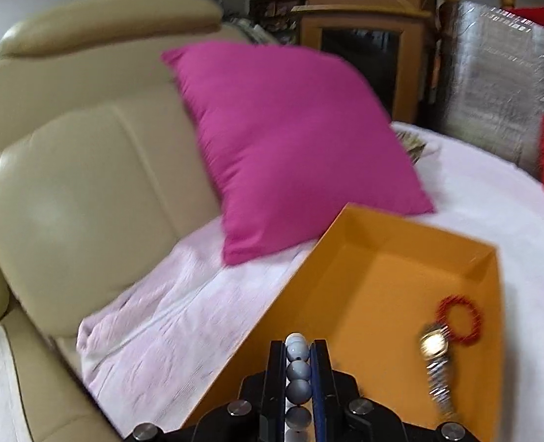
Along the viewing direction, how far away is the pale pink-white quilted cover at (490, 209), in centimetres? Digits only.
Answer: 52.8
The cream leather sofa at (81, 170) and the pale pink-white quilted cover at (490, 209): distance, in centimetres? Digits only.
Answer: 74.0
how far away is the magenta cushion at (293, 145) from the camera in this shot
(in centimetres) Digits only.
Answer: 37.7
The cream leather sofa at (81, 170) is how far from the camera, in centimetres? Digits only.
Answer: 34.1
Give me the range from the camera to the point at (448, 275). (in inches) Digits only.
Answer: 13.1
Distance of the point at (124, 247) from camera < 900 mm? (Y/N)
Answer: Y.
